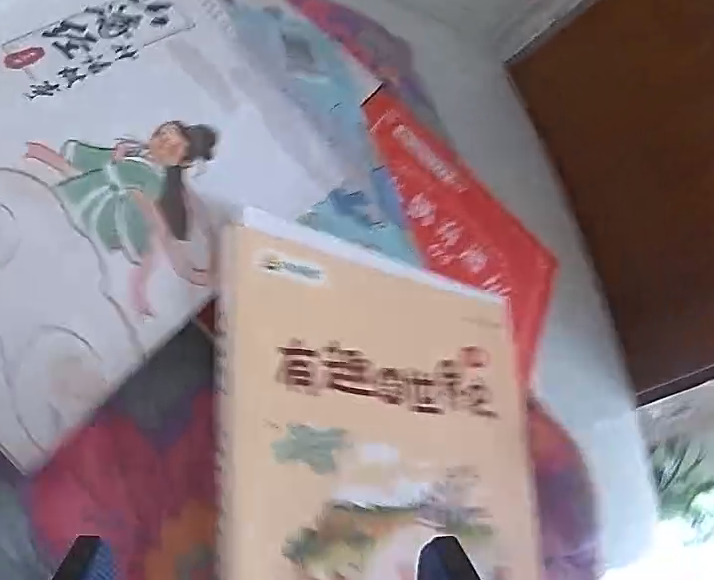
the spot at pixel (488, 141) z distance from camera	50.5 centimeters
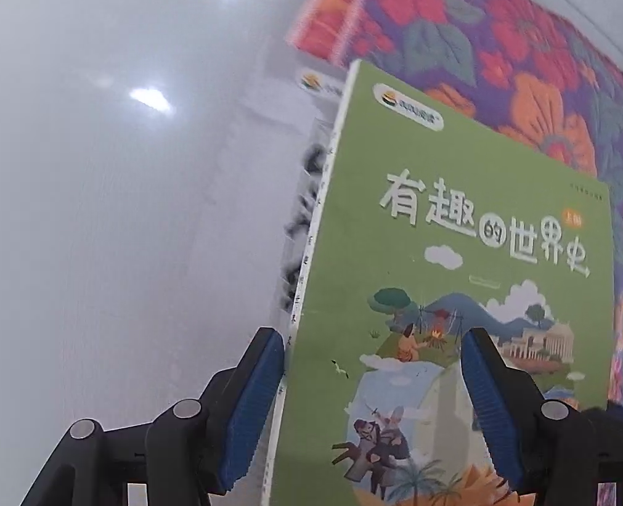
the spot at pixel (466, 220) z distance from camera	14.4 centimeters
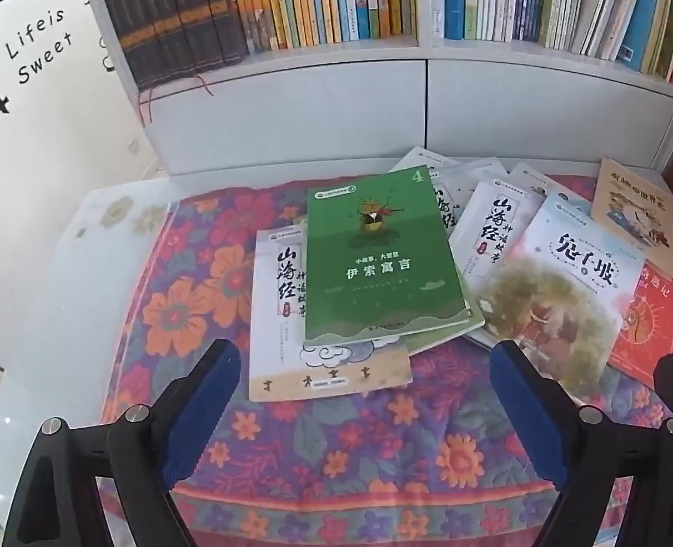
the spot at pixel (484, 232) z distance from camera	37.1 centimeters
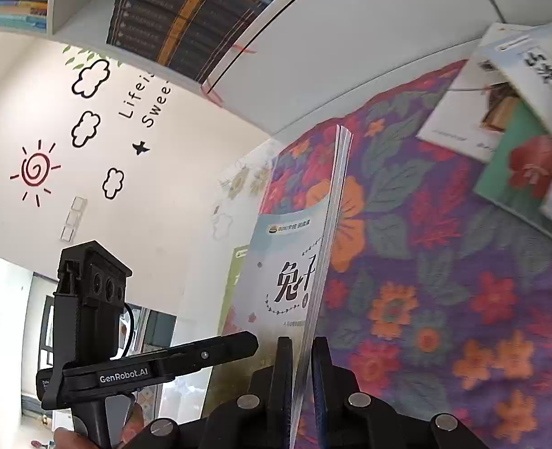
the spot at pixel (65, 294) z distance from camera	15.1 centimeters
